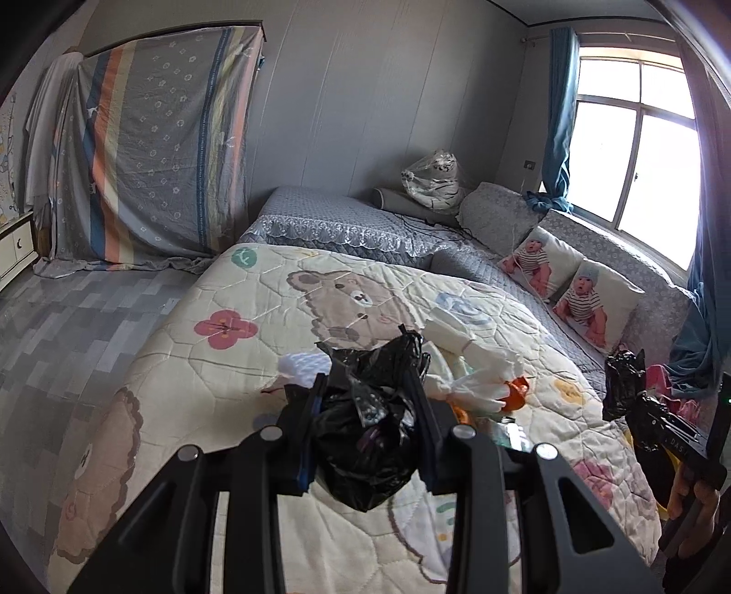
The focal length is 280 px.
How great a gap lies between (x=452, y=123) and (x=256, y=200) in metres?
1.829

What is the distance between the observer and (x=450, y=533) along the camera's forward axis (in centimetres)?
17.6

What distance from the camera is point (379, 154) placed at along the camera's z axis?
205.6cm

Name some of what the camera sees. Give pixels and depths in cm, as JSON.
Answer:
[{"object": "crumpled black plastic bag", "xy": [366, 424], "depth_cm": 8.4}, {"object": "quilted bed", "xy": [219, 366], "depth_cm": 28.3}]

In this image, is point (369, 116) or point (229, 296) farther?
point (369, 116)

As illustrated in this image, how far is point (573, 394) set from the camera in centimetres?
36.2

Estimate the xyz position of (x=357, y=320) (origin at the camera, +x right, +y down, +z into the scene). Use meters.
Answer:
(-0.013, 0.015, 0.429)

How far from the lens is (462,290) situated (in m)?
0.615

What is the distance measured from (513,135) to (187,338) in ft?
9.713

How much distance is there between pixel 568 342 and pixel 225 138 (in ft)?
6.572

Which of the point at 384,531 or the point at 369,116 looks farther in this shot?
the point at 369,116

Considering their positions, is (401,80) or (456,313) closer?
(456,313)

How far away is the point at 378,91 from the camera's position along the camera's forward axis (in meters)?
1.739

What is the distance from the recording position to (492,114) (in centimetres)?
198.2

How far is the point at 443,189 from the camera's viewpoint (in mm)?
2076

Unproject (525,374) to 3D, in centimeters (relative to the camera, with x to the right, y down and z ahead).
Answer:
(26.0, 10.4, 39.8)

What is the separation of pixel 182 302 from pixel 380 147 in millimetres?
2160

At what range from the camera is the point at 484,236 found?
75.69 inches
